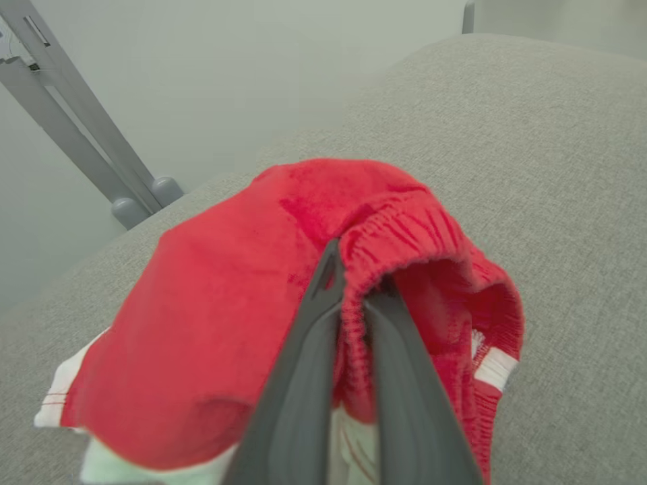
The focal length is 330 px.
Prompt: Quick one: depth of point [302, 47] (cm)? Digits only.
Response: 61.8

Prompt: Quick one: depth of point [592, 366] (cm)? Digits only.
Response: 16.6

Prompt: Quick one: depth of point [48, 337] (cm)? Digits only.
Response: 23.8

Prompt: Quick one: depth of point [242, 170] (cm)? Digits only.
Response: 33.4

